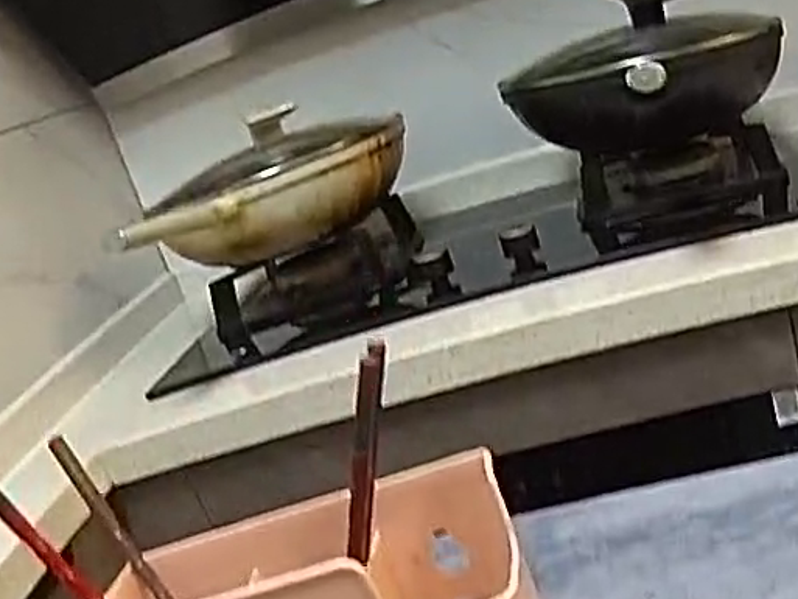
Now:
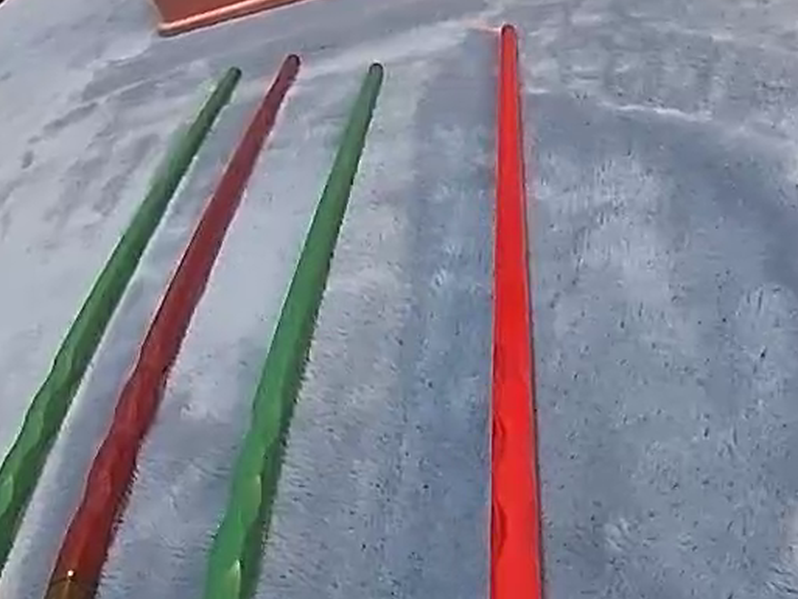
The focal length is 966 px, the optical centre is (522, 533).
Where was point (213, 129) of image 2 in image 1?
out of view
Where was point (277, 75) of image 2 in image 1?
out of view
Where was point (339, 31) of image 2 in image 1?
out of view
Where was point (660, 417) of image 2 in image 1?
out of view
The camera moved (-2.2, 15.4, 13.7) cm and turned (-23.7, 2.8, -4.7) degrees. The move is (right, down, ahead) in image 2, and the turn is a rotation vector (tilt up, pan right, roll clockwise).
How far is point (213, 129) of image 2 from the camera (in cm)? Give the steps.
Same point in image 1: out of view, so can't triangulate
Depth ≈ 26.3 cm
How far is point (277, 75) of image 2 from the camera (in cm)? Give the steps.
Same point in image 1: out of view, so can't triangulate
Depth ≈ 27.1 cm
